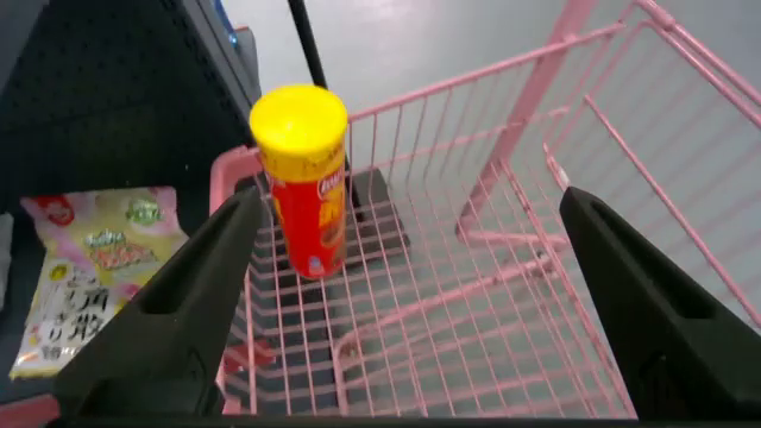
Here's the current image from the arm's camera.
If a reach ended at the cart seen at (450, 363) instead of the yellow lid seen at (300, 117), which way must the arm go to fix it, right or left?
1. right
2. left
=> 2
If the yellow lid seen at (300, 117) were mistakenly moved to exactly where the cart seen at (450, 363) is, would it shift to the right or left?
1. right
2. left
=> 1
